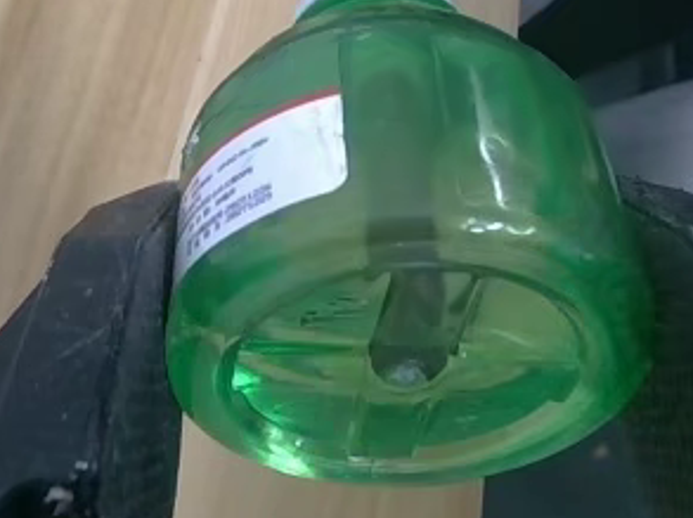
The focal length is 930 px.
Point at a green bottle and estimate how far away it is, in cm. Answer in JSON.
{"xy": [412, 296], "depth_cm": 7.6}
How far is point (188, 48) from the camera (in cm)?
29.1
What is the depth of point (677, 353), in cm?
7.7
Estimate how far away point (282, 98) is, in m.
0.084
